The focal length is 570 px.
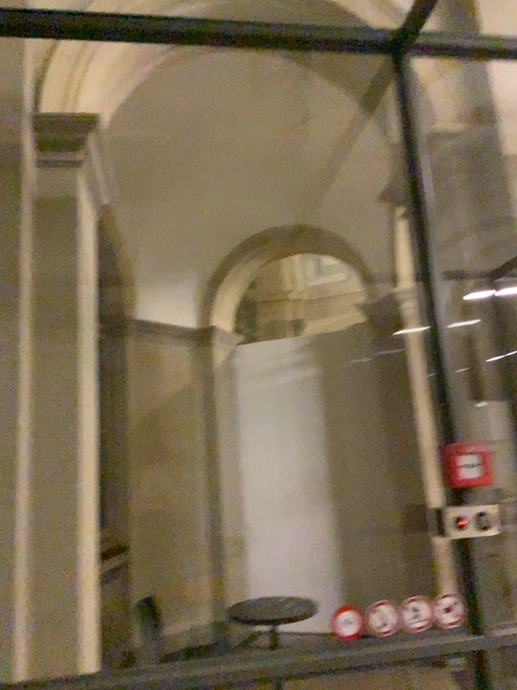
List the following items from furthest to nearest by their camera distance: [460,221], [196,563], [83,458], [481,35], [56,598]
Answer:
[460,221] > [481,35] > [56,598] > [83,458] > [196,563]

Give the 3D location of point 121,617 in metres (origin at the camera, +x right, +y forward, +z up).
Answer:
(-0.50, 2.12, -1.03)

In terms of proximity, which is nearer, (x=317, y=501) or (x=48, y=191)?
(x=317, y=501)

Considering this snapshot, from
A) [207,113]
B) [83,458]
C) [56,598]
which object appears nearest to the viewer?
[83,458]

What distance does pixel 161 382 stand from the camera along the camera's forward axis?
1.77 meters

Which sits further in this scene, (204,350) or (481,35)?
(481,35)

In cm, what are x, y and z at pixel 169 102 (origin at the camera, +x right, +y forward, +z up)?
(-64, 421, 173)

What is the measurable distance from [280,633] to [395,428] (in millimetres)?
704

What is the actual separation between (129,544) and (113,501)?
155 mm

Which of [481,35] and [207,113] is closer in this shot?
[481,35]

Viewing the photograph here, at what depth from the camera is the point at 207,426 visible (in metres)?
1.76

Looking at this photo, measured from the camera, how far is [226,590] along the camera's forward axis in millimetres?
1691

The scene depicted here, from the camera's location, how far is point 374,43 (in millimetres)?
2158

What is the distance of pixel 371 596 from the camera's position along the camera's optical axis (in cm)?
172

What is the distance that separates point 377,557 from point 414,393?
512 millimetres

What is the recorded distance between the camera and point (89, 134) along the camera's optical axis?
2.48m

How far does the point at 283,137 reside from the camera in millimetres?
4746

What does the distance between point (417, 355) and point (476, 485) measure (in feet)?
1.46

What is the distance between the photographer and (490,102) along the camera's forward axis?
8.95 feet

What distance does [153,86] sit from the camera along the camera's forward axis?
3.87m

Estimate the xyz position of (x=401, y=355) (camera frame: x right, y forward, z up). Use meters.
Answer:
(0.46, 1.85, -0.06)

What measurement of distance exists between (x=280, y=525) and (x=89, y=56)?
7.15 feet

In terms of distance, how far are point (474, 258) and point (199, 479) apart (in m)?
1.74
